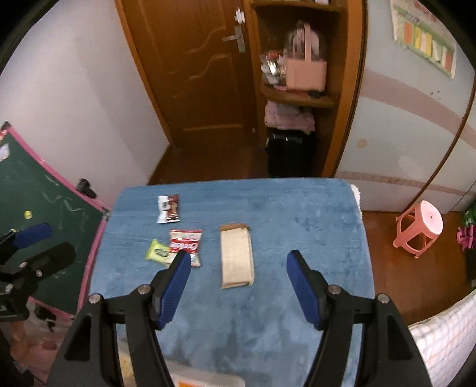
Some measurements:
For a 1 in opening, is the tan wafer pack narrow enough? no
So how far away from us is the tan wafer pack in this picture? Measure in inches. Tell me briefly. The distance from the camera to the tan wafer pack is 13.2 in.
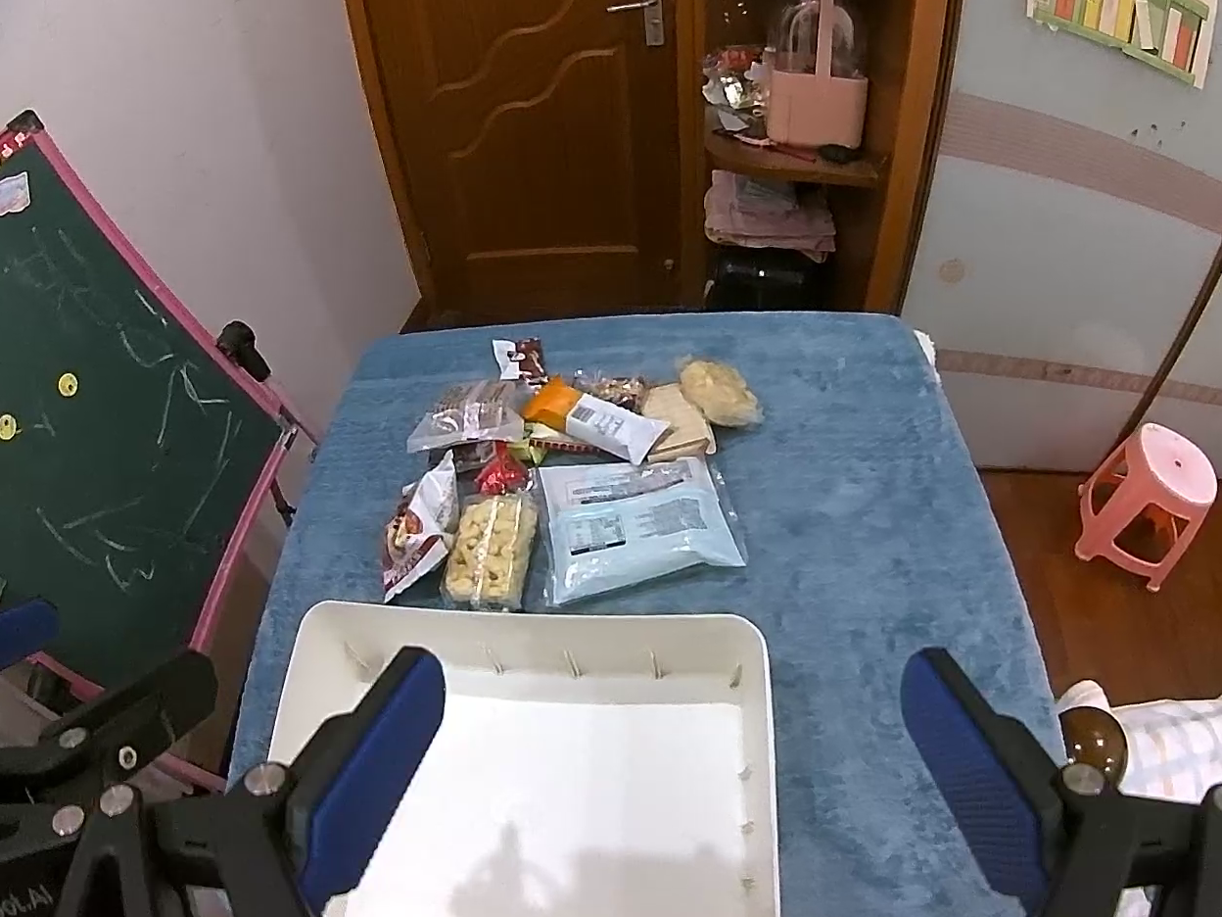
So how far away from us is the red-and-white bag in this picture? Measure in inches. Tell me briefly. The distance from the camera to the red-and-white bag is 17.3 in.
